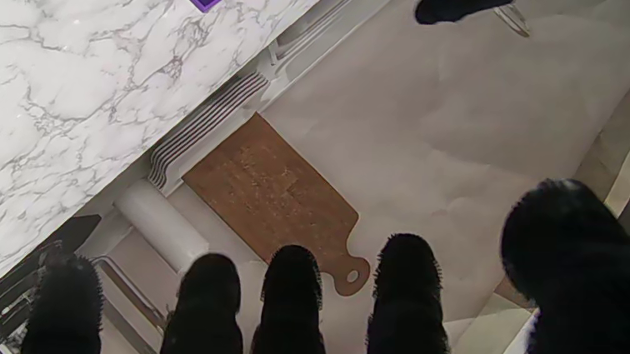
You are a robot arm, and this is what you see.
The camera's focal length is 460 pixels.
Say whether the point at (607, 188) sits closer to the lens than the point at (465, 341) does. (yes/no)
No.

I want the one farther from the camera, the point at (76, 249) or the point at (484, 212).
The point at (484, 212).

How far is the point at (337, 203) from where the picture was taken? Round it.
Approximately 0.75 m.

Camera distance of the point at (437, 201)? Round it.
Approximately 0.78 m.

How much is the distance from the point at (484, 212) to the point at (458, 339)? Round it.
Approximately 0.21 m.

